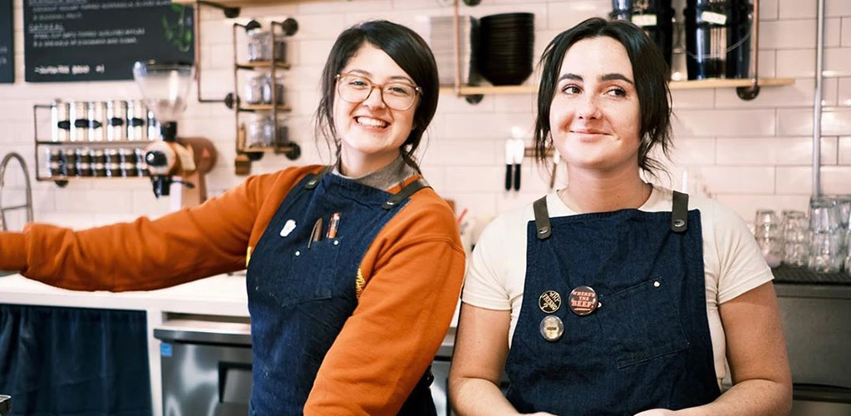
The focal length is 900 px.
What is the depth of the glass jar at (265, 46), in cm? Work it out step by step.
Endpoints: (247, 46), (287, 46)
Actual size ≈ 16.5 cm
Apparent size = 287 - 247 = 40 px
Depth = focal length · actual size / apparent size = 900 · 16.5 / 40 = 371.2 cm
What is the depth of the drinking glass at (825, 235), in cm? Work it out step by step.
Endpoints: (826, 196), (825, 274)
Actual size ≈ 25.9 cm
Apparent size = √((826 - 825)² + (274 - 196)²) = 78 px
Depth = focal length · actual size / apparent size = 900 · 25.9 / 78 = 298.8 cm
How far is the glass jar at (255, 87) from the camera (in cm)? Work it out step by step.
Endpoints: (257, 74), (257, 104)
Actual size ≈ 12.3 cm
Apparent size = 104 - 74 = 30 px
Depth = focal length · actual size / apparent size = 900 · 12.3 / 30 = 369.0 cm
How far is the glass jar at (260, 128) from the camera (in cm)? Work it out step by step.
Endpoints: (260, 114), (260, 147)
Actual size ≈ 13.8 cm
Apparent size = 147 - 114 = 33 px
Depth = focal length · actual size / apparent size = 900 · 13.8 / 33 = 376.4 cm
